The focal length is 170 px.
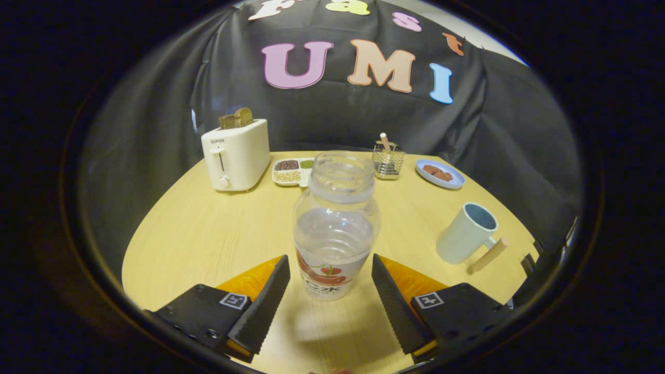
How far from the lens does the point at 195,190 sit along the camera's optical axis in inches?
13.22

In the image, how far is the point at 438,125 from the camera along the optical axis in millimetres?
755

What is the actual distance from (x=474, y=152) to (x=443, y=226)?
0.985 meters

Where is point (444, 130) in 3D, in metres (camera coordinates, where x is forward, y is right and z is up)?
(0.773, 0.616, 0.415)

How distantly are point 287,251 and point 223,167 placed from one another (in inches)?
9.45

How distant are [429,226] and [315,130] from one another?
607mm

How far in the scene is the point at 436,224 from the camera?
334 mm

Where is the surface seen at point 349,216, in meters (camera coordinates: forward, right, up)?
(0.099, 0.007, -0.015)

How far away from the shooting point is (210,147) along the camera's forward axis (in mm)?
266

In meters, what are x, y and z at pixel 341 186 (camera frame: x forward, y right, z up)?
(0.088, 0.002, 0.004)

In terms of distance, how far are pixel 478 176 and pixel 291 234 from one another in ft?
4.066

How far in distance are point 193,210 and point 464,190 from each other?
0.807 meters

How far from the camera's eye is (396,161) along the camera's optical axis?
46.0 cm

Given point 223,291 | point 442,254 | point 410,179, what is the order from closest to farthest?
1. point 223,291
2. point 442,254
3. point 410,179

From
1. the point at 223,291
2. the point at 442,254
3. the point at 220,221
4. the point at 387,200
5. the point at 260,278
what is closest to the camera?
the point at 223,291

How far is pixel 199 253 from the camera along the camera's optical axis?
19.8cm

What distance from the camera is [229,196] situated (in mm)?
338

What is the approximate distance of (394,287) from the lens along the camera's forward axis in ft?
0.296

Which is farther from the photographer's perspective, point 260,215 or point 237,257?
point 260,215

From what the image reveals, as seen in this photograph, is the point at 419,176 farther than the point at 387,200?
Yes

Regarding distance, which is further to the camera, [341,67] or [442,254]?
[341,67]

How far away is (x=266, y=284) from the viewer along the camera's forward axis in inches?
3.54

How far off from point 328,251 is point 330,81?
28.73 inches
